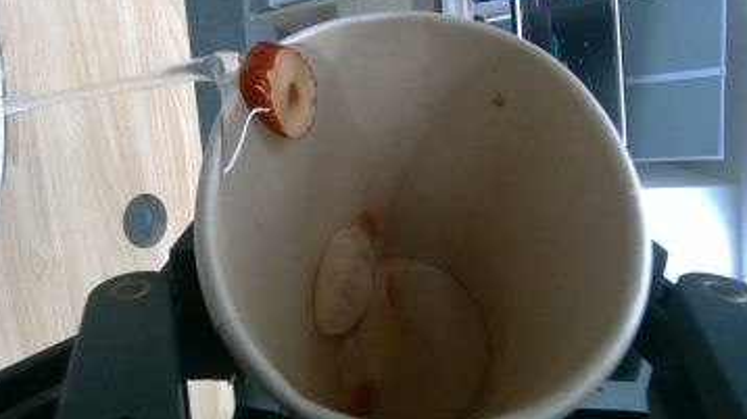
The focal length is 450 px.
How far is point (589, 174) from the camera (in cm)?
8.4
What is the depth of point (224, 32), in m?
1.47
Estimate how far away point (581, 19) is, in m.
1.59
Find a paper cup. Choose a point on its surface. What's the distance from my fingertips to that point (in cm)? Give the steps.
Where the fingertips would meet: at (393, 199), depth ≈ 11.2 cm
Paper cup: at (462, 142), depth ≈ 11.9 cm
Ahead = object depth − fingertip depth = 11.9 − 11.2 = 0.7 cm
Right of the fingertips ≈ 1.9 cm
Down from the fingertips ≈ -1.4 cm
Distance = √(ahead² + right² + down²) = √(0.7² + 1.9² + (-1.4)²) = 2.5 cm
